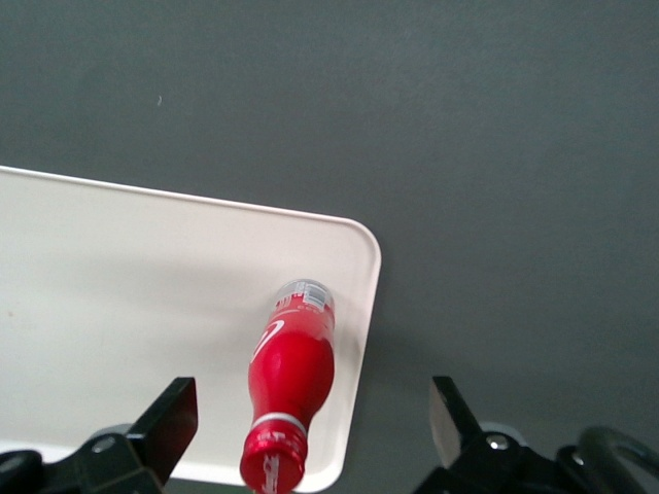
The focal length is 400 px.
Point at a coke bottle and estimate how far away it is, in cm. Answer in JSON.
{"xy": [293, 381], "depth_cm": 18.7}
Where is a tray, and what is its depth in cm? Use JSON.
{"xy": [133, 330], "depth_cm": 32.6}
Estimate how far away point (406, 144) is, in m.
0.301
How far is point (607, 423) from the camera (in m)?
0.353
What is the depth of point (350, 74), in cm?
28.9
